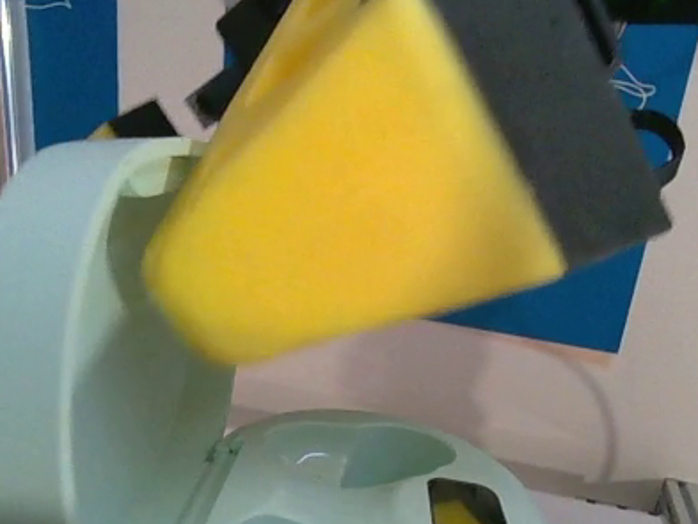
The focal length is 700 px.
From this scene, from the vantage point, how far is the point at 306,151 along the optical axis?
65 mm

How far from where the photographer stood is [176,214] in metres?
0.069

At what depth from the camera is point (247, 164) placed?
64 mm

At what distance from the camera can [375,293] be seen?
68 millimetres

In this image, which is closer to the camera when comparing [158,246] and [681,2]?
[158,246]

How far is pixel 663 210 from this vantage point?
90mm

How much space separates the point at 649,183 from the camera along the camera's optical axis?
8.9 centimetres

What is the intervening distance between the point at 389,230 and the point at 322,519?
0.097ft

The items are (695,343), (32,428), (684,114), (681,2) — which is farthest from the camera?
(695,343)

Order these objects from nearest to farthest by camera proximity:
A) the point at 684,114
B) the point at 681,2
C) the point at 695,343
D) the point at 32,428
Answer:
the point at 32,428 → the point at 681,2 → the point at 684,114 → the point at 695,343

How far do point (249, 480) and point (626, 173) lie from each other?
0.057 metres

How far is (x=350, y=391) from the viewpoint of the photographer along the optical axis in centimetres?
74.5

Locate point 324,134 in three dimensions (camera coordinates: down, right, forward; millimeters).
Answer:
(-11, -2, 65)

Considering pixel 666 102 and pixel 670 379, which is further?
pixel 670 379

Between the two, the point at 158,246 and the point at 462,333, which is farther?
the point at 462,333

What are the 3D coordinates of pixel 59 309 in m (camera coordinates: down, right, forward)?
(0.004, -0.025, 0.061)

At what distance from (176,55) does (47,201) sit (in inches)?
26.47

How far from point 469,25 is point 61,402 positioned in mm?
51

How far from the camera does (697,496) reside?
0.663m

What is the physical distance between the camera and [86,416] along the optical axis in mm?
64

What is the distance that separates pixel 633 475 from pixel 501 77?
28.53 inches

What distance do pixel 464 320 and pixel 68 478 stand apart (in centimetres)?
65.2

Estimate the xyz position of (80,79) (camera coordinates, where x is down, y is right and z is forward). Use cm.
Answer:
(-18.3, -27.0, 72.2)
